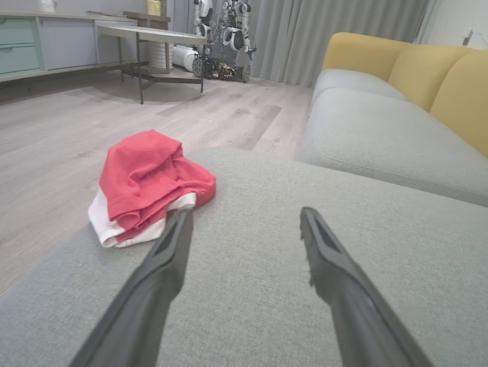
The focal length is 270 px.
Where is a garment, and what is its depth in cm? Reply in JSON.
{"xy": [147, 184], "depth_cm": 31.9}
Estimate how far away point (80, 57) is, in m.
2.01
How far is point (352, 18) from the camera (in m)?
3.14
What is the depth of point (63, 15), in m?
1.75
